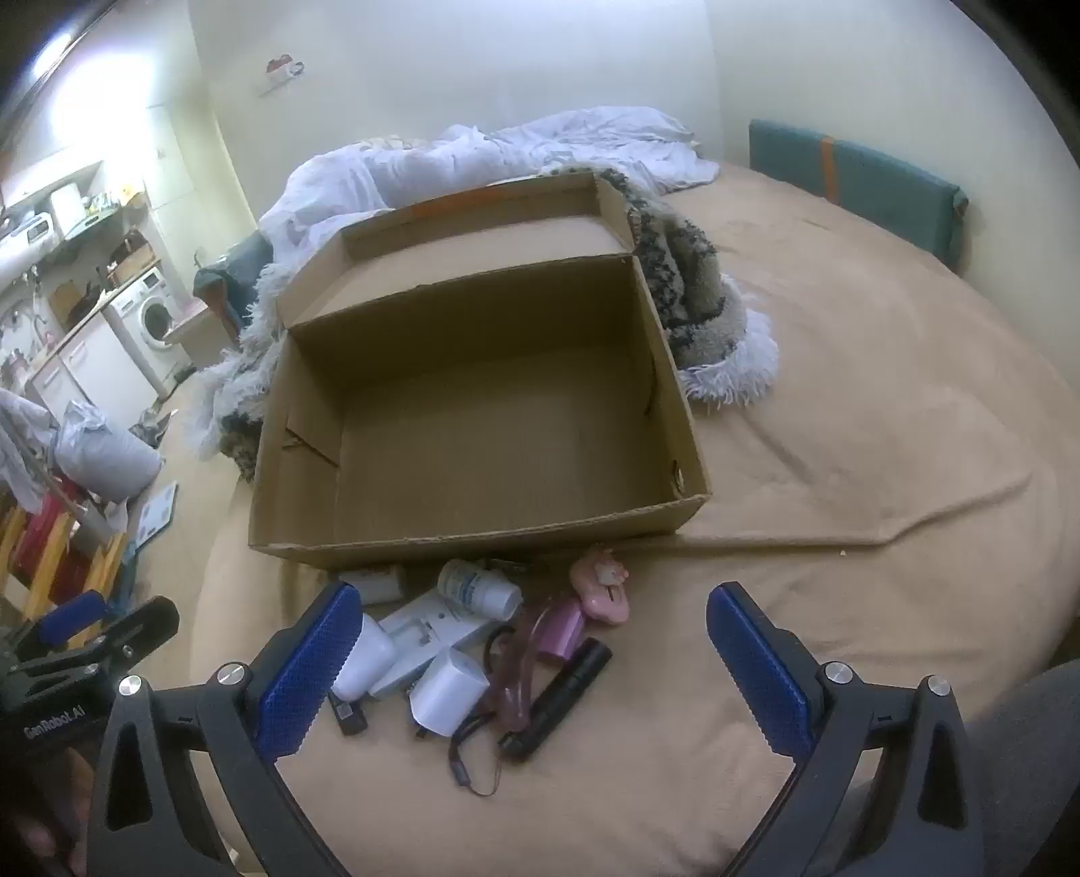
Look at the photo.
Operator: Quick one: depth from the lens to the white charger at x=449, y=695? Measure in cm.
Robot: 19.9 centimeters
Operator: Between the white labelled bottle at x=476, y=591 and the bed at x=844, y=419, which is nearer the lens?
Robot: the white labelled bottle
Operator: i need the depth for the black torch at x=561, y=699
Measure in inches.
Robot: 8.2 inches
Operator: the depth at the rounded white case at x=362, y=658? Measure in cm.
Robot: 22.7 centimeters
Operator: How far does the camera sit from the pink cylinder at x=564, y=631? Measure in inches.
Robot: 9.4 inches
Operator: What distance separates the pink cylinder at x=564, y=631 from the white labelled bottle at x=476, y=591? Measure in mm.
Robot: 58 millimeters
